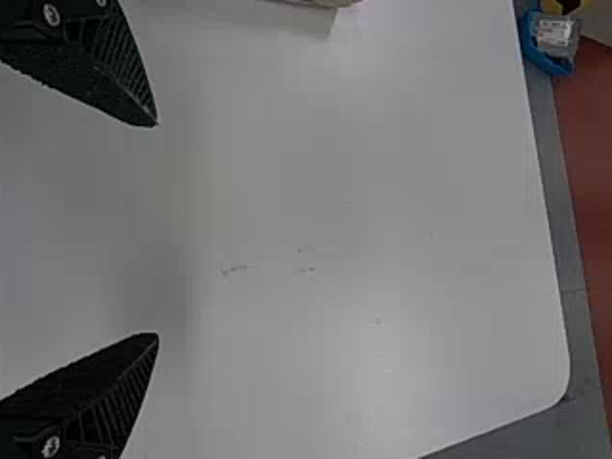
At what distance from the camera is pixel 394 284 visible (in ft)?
0.98

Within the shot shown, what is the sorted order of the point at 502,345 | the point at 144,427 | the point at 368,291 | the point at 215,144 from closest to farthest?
the point at 144,427 < the point at 215,144 < the point at 368,291 < the point at 502,345

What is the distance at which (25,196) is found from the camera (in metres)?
0.20

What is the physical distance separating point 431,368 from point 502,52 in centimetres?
31.3

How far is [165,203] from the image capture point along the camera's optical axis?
0.23m

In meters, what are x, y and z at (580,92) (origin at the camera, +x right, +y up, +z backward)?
(1.416, 0.706, -2.069)

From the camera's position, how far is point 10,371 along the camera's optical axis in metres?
0.19

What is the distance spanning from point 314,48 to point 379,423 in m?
0.27

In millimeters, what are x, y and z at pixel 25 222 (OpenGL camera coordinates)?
(-133, 3, -201)

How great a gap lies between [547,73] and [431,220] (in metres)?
2.08

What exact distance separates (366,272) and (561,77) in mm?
2250

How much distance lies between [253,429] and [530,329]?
26.2 cm

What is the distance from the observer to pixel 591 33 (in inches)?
84.53

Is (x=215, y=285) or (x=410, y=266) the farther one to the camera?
(x=410, y=266)

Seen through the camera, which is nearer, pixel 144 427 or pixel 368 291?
pixel 144 427

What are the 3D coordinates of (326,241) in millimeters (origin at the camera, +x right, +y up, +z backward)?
(14, -8, -277)

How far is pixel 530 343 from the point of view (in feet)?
1.18

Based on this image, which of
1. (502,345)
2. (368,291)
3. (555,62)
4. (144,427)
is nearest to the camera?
(144,427)

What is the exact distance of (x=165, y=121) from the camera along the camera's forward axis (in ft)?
0.78

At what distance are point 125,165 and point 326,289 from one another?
0.14m

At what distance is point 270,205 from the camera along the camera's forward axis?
0.861 ft

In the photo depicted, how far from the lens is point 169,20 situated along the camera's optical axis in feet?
0.81

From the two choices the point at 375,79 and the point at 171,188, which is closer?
the point at 171,188
